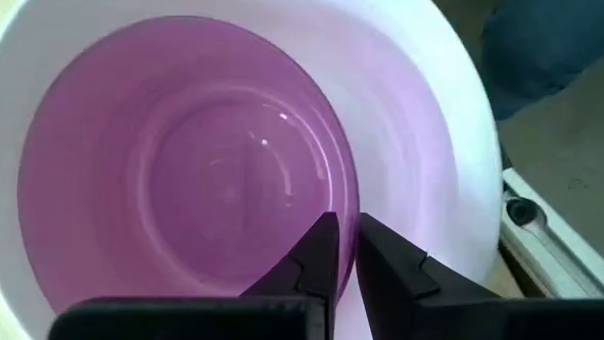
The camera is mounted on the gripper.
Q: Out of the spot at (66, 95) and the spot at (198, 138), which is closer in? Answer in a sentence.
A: The nearer one is the spot at (66, 95).
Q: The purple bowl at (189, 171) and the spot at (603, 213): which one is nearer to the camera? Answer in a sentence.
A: It's the purple bowl at (189, 171).
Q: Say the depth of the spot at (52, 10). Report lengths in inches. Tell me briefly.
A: About 4.1 inches.
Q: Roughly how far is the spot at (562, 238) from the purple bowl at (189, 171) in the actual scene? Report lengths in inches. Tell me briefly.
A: Close to 6.0 inches.
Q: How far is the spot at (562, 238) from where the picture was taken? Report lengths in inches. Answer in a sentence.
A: I'd say 4.8 inches.
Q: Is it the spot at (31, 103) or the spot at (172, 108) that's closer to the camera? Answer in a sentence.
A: I'd say the spot at (31, 103).
